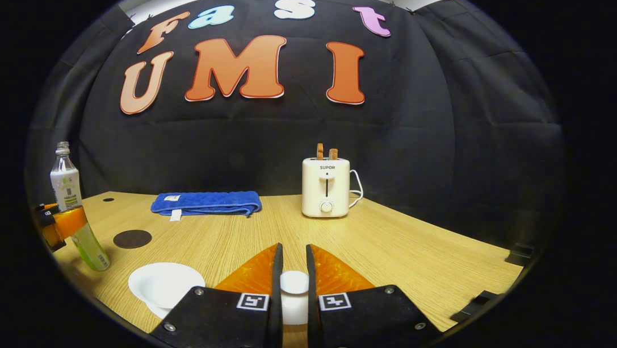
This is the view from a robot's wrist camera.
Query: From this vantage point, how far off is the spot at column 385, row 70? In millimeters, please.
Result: 675
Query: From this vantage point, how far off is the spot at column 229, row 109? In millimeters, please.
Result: 582
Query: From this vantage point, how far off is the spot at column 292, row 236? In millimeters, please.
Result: 368
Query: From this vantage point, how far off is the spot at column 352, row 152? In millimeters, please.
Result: 719
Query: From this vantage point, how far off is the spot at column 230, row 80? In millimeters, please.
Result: 555
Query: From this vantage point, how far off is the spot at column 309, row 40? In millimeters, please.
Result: 580
